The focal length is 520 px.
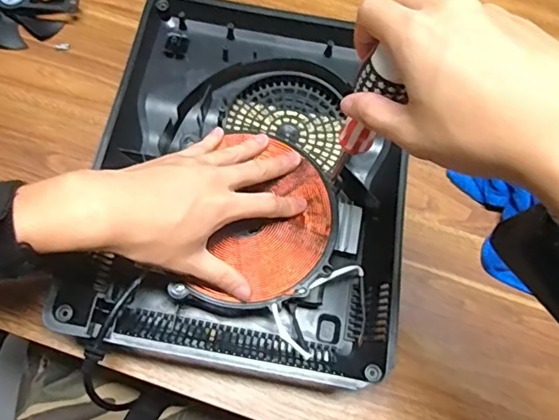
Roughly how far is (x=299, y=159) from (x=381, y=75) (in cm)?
17.6

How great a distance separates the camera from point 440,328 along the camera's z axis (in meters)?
0.472

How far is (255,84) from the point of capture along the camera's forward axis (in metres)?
0.522

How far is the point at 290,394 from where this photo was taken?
444 mm

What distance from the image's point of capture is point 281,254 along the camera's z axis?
0.430 m

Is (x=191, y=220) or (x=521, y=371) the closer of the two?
(x=191, y=220)

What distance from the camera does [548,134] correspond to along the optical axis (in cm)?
21.2

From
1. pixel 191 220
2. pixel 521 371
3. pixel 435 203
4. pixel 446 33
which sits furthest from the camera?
pixel 435 203

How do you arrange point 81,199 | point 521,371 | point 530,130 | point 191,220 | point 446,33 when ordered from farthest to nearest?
1. point 521,371
2. point 191,220
3. point 81,199
4. point 446,33
5. point 530,130

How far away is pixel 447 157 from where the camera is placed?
251mm

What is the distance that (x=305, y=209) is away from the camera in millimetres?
442

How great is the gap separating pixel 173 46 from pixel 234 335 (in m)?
0.294

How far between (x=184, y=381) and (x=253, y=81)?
291 mm

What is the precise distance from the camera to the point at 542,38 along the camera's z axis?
239mm

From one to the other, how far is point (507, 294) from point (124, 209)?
35.8 centimetres

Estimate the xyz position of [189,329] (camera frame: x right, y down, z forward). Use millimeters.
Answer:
(-77, 101, 435)

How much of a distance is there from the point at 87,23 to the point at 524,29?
0.472 meters

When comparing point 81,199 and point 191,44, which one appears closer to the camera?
point 81,199

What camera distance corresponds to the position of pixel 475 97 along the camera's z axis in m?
0.230

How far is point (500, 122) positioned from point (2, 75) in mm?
499

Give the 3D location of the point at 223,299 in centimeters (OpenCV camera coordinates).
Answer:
(-4.5, 7.2, 41.3)

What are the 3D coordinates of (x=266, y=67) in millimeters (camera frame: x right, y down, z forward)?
(-13, -140, 507)

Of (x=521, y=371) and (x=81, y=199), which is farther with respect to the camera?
(x=521, y=371)
